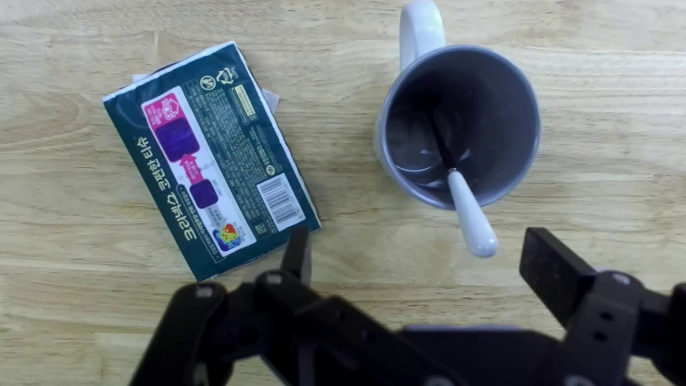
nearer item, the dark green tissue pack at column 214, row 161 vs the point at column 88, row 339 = The dark green tissue pack at column 214, row 161
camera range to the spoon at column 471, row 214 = 0.183 m
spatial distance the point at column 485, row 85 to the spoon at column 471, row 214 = 0.090 m
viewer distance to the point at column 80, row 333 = 0.342 m
